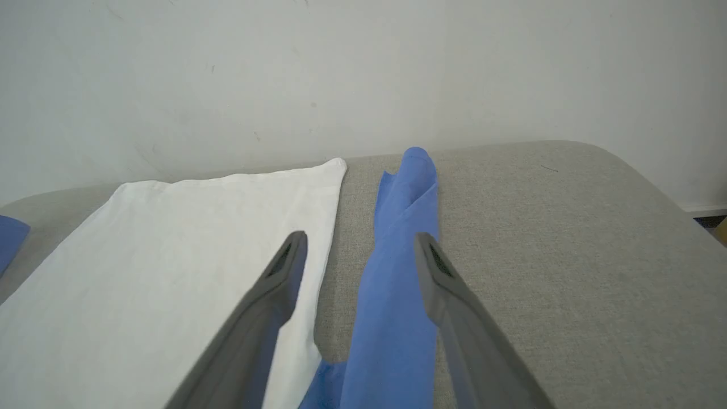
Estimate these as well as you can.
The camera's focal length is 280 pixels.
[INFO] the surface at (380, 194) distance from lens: 0.329 m.
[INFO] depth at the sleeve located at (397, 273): 0.213 m.
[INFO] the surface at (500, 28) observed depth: 0.411 m.
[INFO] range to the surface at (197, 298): 0.241 m.
